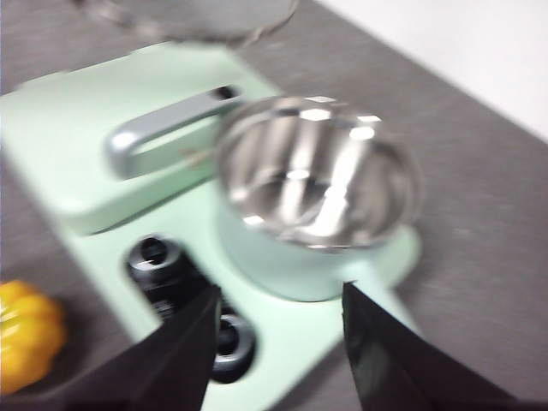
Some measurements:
Operator: distance from camera to the spot at 40,108, in cm? Leave out the unit.
Robot: 34.7
Operator: distance from camera to the spot at 209,303, in cm? Leave out the unit.
Robot: 10.5
Operator: distance from camera to the spot at 319,339, in cm? Leave out the unit.
Robot: 29.7
Operator: distance from camera to the spot at 258,148, in cm? Leave out the unit.
Robot: 33.8
Operator: distance from camera to the spot at 15,372, in cm? Leave out the unit.
Robot: 26.4
Operator: distance from camera to the spot at 20,350, in cm? Leave out the unit.
Robot: 26.7
